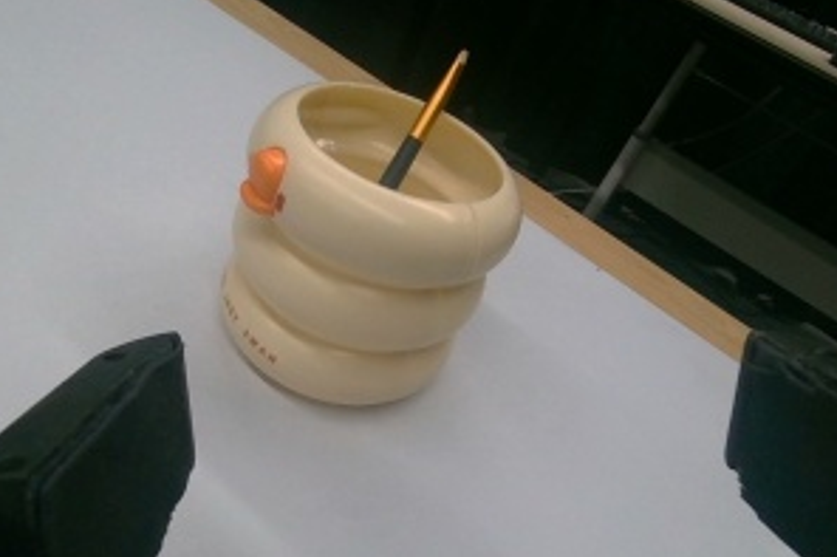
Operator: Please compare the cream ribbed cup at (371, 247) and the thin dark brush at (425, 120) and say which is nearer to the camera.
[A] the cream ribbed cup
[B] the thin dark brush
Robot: A
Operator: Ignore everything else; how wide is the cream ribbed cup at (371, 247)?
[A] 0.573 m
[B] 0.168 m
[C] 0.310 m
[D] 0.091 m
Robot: D
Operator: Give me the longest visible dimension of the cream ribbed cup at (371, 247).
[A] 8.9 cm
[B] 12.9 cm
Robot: B
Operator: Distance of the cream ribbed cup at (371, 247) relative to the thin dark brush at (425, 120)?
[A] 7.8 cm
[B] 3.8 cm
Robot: A
